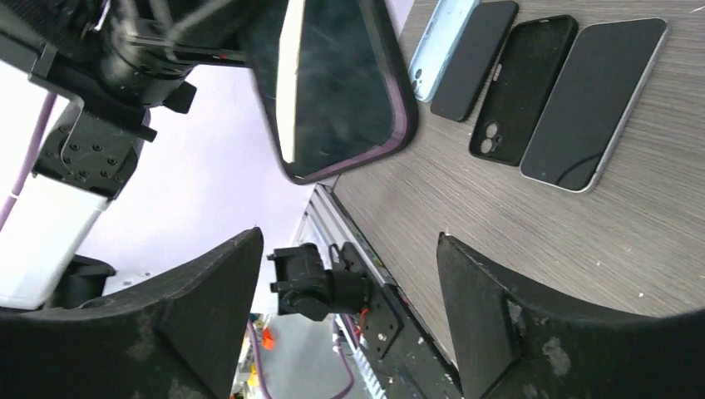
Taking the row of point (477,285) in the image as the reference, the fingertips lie above it.
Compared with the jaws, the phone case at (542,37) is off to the right.
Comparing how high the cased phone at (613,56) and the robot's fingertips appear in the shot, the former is higher.
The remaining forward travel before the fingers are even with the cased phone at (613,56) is 20 cm.
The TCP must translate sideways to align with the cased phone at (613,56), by 22 cm to the right.
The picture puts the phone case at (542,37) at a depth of 37 cm.
